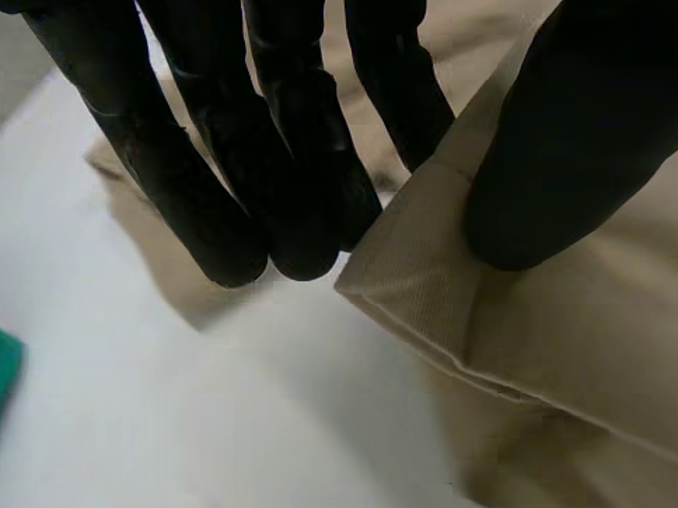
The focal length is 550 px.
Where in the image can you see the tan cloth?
[573, 365]

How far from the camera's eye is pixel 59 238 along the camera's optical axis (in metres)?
0.446

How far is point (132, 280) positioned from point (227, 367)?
0.117 m

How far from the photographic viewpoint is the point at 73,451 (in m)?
0.308

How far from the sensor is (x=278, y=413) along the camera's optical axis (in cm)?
26.6

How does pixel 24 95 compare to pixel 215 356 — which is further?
pixel 24 95

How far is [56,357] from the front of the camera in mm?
360

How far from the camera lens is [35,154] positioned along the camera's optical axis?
56.2cm

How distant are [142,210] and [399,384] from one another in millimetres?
248

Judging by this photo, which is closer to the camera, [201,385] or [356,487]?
[356,487]

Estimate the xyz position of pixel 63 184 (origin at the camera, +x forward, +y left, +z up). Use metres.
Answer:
(0.495, 0.241, 0.061)

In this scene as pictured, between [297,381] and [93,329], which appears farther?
[93,329]

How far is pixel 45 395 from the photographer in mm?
344

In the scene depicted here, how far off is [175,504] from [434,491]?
0.421 ft

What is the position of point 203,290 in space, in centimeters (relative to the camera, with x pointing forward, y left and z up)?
(33.1, 8.0, -2.2)

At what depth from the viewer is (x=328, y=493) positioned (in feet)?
0.762

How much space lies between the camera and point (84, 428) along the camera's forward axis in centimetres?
31.4
